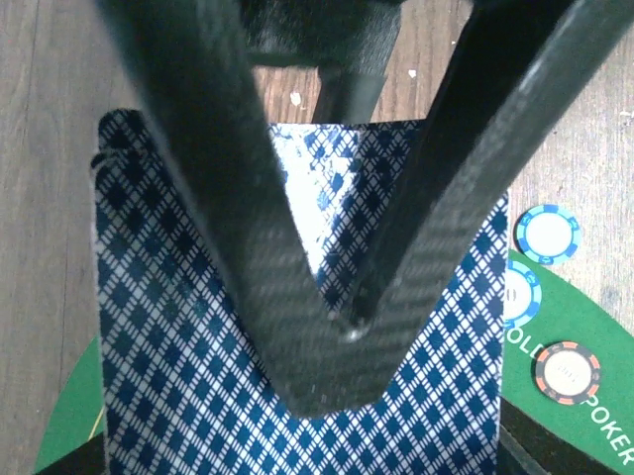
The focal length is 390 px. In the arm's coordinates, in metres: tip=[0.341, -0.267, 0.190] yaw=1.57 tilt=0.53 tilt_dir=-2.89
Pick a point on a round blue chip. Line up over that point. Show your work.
Round blue chip: at (547, 232)
Going straight down, the gripper lands at: (323, 382)
Gap right in the image ≈ 0.125 m
Gap up in the image ≈ 0.051 m
Image right, in the arm's axes = (cos(yaw), sin(yaw)) = (cos(1.57), sin(1.57)) = (0.001, 1.000)
Image up, in the arm's axes = (-sin(yaw), cos(yaw)) = (-1.000, 0.001)
Move = gap right × image right + gap up × image up = 0.125 × (0.001, 1.000) + 0.051 × (-1.000, 0.001) = (-0.051, 0.125) m
New position = tip + move = (0.341, -0.267) + (-0.051, 0.125) = (0.290, -0.142) m
Length of the move = √((-0.051)² + 0.125²) = 0.135 m
Lined up already (within 0.02 m)? 0.135 ≥ 0.02, so no
